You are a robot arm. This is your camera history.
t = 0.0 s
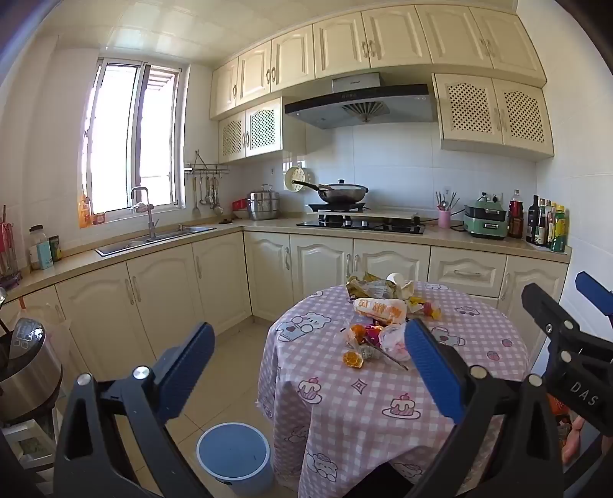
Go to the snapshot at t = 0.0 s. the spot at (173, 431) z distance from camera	0.76 metres
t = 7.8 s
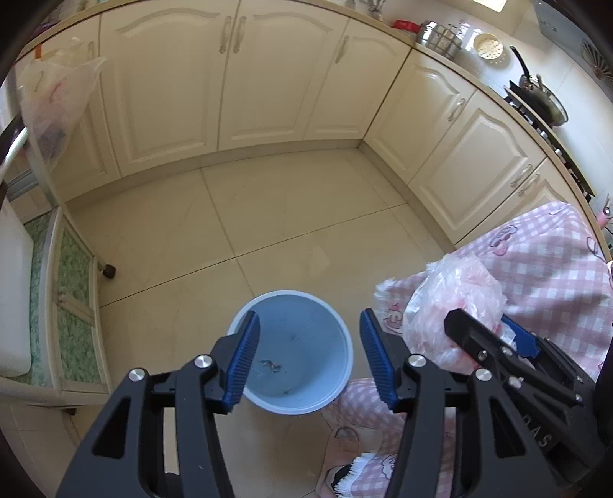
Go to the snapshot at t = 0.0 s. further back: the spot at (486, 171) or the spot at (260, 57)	the spot at (260, 57)
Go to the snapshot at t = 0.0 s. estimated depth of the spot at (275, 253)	1.53 metres
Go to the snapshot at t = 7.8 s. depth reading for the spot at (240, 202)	0.89 metres
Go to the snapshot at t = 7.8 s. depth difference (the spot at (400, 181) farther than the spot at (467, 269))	1.06 metres
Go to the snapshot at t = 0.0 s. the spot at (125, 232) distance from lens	1.33 metres
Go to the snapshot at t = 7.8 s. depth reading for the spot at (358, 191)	1.13 metres
